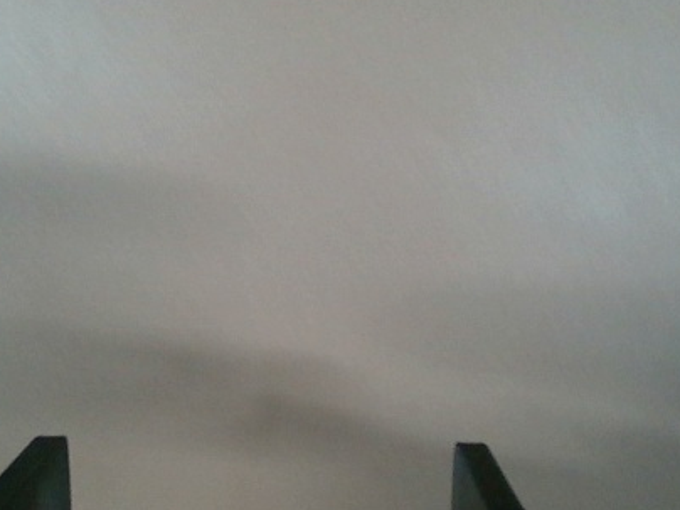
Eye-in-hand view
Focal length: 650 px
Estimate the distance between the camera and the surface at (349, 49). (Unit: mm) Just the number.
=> 229
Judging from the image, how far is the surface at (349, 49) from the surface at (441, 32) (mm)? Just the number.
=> 33
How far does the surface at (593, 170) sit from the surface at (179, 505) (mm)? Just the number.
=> 197
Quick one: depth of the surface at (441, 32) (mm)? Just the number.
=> 229
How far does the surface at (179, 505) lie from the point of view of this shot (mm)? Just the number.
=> 249
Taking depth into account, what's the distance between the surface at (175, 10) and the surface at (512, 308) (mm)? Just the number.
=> 162
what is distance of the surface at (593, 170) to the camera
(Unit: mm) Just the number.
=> 236
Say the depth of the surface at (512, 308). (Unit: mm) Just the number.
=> 241
